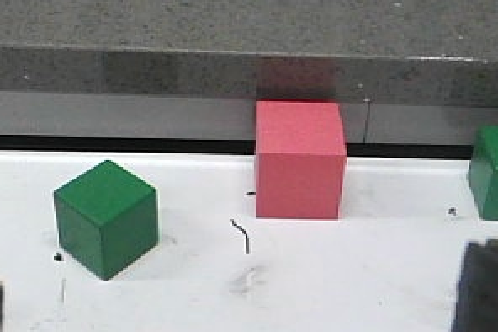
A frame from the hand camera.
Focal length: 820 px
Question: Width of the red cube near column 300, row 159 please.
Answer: 0.059 m.

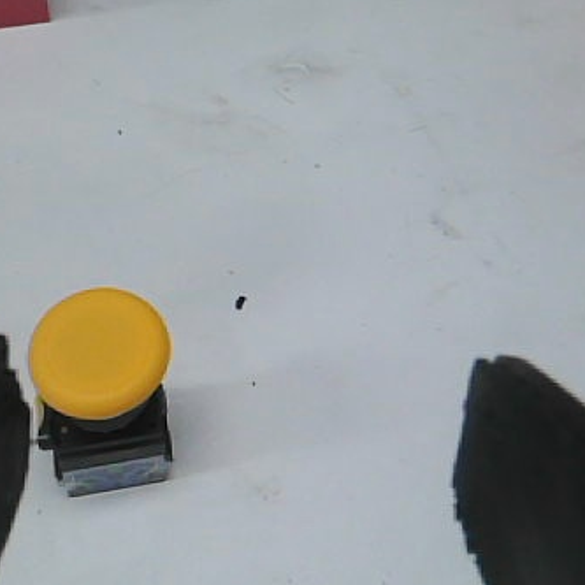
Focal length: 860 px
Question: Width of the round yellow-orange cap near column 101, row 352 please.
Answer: 0.036 m.

